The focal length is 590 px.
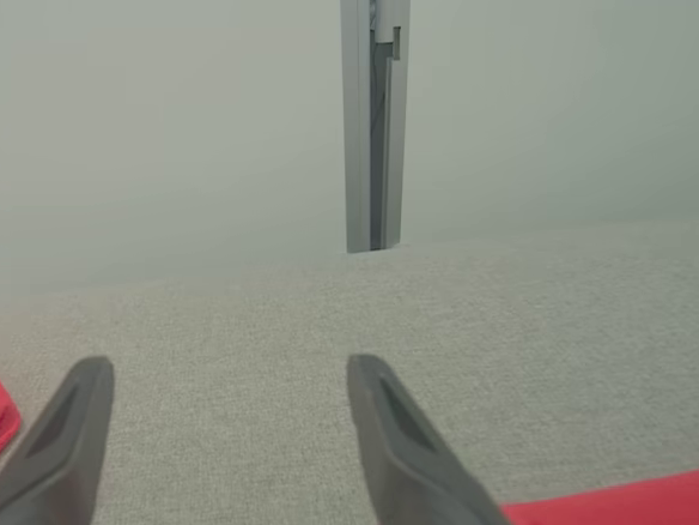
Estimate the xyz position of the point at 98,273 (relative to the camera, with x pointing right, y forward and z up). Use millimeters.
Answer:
(-320, 718, -12)

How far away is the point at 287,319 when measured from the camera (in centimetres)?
36.3

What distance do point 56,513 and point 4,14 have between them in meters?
0.68

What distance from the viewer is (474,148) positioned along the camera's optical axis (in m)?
0.76

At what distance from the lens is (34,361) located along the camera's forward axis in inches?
13.03

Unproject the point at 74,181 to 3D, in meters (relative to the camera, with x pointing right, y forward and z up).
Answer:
(-0.324, 0.668, 0.098)

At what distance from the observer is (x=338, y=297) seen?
1.273 feet

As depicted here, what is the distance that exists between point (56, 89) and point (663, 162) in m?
0.72

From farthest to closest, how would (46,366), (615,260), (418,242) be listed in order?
(418,242) → (615,260) → (46,366)

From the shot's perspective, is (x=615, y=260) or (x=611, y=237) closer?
(x=615, y=260)

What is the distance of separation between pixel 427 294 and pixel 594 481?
0.556 feet

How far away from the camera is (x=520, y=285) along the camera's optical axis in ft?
1.28

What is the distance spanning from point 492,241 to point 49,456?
44.0 centimetres

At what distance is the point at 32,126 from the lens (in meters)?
0.64

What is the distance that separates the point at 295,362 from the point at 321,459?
0.08 metres

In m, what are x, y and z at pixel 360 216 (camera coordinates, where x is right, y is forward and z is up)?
(0.012, 0.762, 0.056)

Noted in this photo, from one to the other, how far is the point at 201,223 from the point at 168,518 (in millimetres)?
535

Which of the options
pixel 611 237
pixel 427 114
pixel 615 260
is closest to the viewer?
pixel 615 260

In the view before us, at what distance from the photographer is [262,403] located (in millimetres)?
283

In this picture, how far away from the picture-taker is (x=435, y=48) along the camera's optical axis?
2.297 ft

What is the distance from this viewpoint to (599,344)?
324 mm

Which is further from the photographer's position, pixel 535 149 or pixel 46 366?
pixel 535 149

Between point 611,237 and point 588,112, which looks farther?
point 588,112
